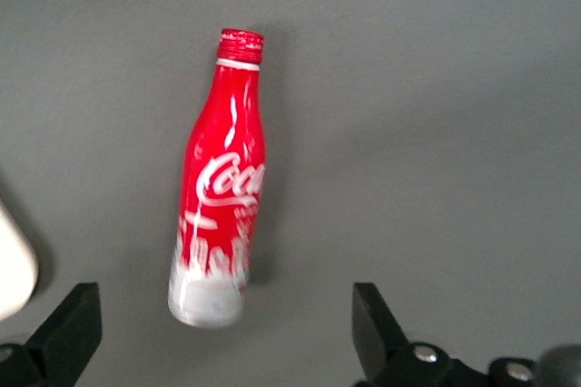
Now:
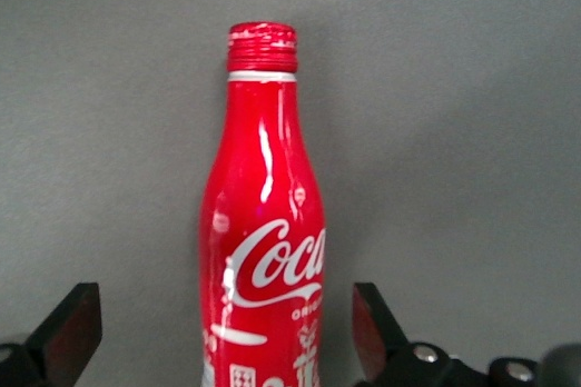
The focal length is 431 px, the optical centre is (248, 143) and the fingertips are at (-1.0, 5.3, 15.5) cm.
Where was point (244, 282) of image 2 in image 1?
[208, 189]
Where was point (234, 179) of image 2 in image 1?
[210, 126]
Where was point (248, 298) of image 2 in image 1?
[209, 199]
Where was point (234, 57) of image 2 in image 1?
[221, 49]
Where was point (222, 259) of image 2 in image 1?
[196, 173]
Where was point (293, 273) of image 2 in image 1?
[239, 188]
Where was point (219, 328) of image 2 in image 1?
[189, 215]
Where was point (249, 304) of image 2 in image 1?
[209, 203]
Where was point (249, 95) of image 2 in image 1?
[228, 75]
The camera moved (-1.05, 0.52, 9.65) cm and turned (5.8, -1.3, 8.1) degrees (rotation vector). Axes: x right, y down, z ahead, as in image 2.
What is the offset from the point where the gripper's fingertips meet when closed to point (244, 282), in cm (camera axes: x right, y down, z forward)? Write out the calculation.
Match in image 1: (208, 189)
Lens distortion: small
Corrected for the turn = (208, 189) rotated by (-5.8, 1.3, -8.1) degrees = (227, 238)
Parallax in y = 238 − 282 = -44 px
Pixels from centre = 238 − 143 = 95 px
Depth = (focal length × move down − pixels from centre × move ahead) ÷ parallax = (431 × 0.52 − 95 × 9.65) ÷ (-44) = (224.12 − 916.75) ÷ (-44) = -692.63 ÷ (-44) = 15.7 cm
Right of the camera = (x − centre x) × depth ÷ focal length = (244 − 248) × 15.7 ÷ 431 = -0.1 cm
Down from the camera = (y − centre y) × depth ÷ focal length = (282 − 143) × 15.7 ÷ 431 = 5.1 cm
From the fingertips = (right, down, depth) − fingertips = (-0.1, 5.1, 15.7) − (-1.0, 5.3, 15.5) = (0.9, -0.2, 0.2) cm
Between the fingers? yes
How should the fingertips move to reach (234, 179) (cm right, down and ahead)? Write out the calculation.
Match in image 1: (210, 126)
Lens distortion: small, but there's too little parallax to triangulate reliably
Estimated depth ≈ 15.5 cm
Right of the camera = (x − centre x) × depth ÷ focal length = (234 − 248) × 15.5 ÷ 431 = -0.5 cm
Down from the camera = (y − centre y) × depth ÷ focal length = (179 − 143) × 15.5 ÷ 431 = 1.3 cm
From the fingertips = (right, down, depth) − fingertips = (-0.5, 1.3, 15.5) − (-1.0, 5.3, 15.5) = (0.5, -4.0, 0.0) cm
Between the fingers? no
